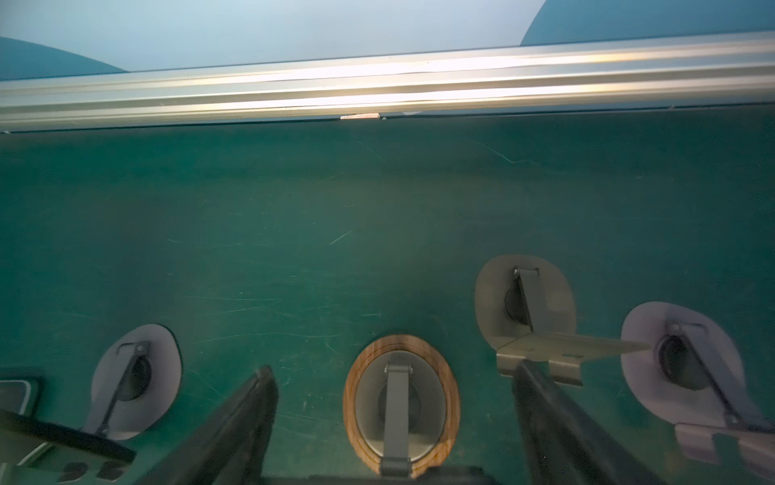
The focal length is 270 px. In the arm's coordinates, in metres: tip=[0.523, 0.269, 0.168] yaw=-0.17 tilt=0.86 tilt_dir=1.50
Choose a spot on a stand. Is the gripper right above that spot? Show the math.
Stand: at (401, 403)
Where the gripper would land: (406, 358)
Offset right in the picture ≈ -0.003 m
Offset up in the picture ≈ -0.025 m
Picture right, in the arm's axes = (cos(yaw), sin(yaw)) = (cos(-0.17), sin(-0.17)) = (0.986, -0.169)
Picture up, in the arm's axes = (-sin(yaw), cos(yaw)) = (0.169, 0.986)
Move = offset right × picture right + offset up × picture up = -0.003 × (0.986, -0.169) + (-0.025) × (0.169, 0.986) = (-0.007, -0.024) m
Target = tip + move = (0.523, 0.269) + (-0.007, -0.024) = (0.516, 0.245) m
Length of the move = √((-0.007)² + (-0.024)²) = 0.025 m
Lined up (within 0.02 m)? 0.025 ≥ 0.02, so no
